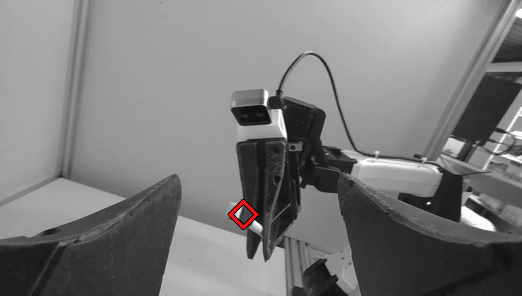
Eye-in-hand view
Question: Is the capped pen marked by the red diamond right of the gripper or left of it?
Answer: left

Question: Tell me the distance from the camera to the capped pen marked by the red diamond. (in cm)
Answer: approx. 21 centimetres

